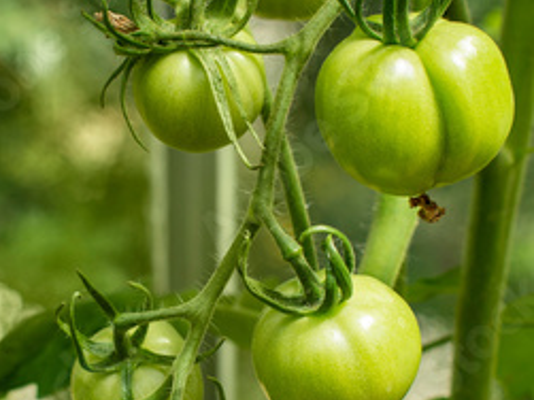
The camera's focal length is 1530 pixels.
(1) How wide is the green tomato located at (415, 107) from the gripper's point of view in mm? Answer in JSON.
Solution: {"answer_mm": 54}
